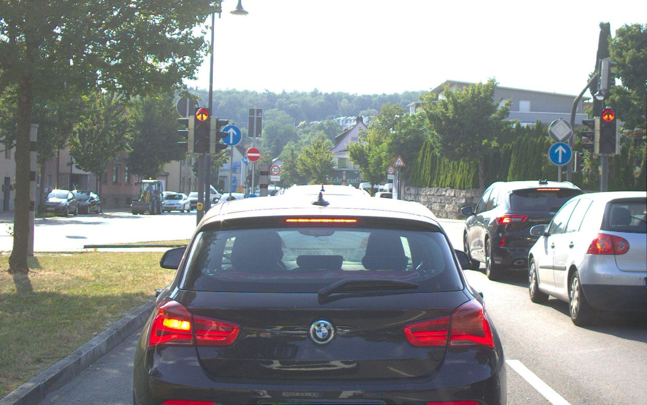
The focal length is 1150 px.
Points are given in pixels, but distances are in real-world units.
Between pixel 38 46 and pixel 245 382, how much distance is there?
13278mm

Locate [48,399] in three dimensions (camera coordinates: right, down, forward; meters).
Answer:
(-1.85, 1.35, 7.82)

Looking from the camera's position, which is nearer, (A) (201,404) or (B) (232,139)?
(A) (201,404)

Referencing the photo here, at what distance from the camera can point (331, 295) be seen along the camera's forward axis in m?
4.94

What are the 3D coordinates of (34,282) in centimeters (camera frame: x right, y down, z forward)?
(-408, 118, 1639)

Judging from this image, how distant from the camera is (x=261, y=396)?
4.80m

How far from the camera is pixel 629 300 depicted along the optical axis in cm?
1192

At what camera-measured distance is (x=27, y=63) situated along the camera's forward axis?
16.1 meters

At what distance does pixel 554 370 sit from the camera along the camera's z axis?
962 cm

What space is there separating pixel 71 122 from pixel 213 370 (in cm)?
5900

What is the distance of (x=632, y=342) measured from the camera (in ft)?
37.4

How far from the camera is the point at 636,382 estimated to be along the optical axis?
9113 millimetres

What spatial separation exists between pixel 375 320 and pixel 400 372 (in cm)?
25

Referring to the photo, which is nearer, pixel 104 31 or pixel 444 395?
pixel 444 395

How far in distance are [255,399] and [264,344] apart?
25cm

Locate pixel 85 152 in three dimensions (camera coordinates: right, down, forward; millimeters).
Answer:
(-15631, -2991, 76349)

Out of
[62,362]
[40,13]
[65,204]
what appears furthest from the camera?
[65,204]

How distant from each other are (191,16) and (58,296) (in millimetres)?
5185

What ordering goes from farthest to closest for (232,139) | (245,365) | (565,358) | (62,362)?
(232,139), (565,358), (62,362), (245,365)

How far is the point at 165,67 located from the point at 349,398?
561 inches

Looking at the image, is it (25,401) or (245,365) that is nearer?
(245,365)

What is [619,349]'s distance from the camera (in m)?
10.9

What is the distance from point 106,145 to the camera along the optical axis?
76492mm
